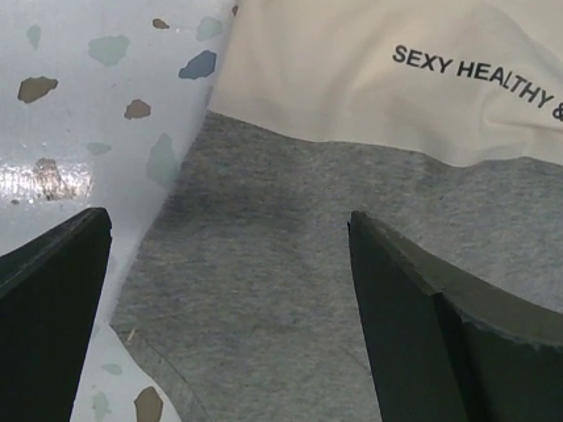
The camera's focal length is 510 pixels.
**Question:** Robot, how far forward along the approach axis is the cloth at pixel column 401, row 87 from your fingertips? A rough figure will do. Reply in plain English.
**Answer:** Moving straight along its axis, the tool tip reaches the level of the cloth at pixel column 401, row 87 after 3in.

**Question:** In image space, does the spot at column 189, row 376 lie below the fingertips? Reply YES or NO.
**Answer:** YES.

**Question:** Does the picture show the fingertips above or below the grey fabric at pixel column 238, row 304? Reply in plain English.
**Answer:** The fingertips appear above the grey fabric at pixel column 238, row 304 in the picture.

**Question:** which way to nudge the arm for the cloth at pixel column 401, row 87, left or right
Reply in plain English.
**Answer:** The lateral correction needed for the cloth at pixel column 401, row 87 is to the right.

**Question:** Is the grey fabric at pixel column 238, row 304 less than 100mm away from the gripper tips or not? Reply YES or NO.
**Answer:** YES.

